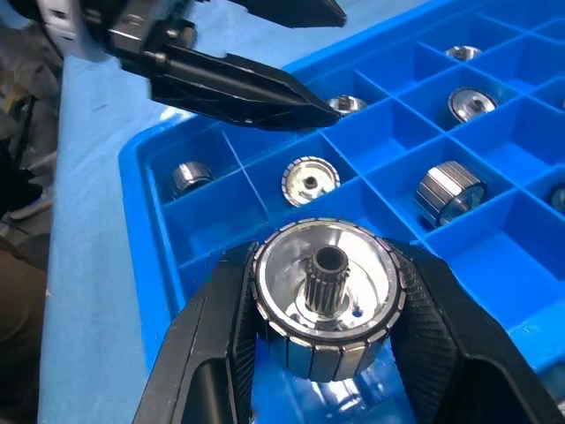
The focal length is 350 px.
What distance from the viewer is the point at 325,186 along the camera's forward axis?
213mm

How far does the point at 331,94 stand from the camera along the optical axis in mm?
264

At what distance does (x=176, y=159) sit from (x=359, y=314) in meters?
0.198

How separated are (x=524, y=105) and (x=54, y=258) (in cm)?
35.0

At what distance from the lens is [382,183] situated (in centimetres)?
20.3

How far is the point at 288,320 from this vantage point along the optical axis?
2.90 inches

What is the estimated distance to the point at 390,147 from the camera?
24.3cm

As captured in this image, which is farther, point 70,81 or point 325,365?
point 70,81

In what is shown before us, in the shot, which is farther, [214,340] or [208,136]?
[208,136]

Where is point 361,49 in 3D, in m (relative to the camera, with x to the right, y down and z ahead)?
(0.062, -0.120, 0.258)

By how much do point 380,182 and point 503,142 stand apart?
3.64 inches

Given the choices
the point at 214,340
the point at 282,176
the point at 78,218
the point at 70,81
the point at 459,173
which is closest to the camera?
the point at 214,340

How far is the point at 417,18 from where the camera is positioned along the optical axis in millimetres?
262

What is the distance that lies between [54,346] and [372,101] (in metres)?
0.273

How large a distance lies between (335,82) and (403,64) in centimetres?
6.0

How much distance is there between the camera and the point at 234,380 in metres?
0.062

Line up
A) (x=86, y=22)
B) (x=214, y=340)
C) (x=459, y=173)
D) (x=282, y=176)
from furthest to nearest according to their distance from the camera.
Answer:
1. (x=282, y=176)
2. (x=459, y=173)
3. (x=86, y=22)
4. (x=214, y=340)

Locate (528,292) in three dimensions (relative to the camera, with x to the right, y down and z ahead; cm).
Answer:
(12.2, 4.0, 16.8)

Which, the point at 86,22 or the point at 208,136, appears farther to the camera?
the point at 208,136

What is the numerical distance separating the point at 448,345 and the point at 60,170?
0.397 m

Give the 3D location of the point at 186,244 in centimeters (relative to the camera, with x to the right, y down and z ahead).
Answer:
(-5.8, 2.2, 22.5)

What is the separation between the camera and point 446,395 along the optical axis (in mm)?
62

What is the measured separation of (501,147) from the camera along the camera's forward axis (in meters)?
0.223
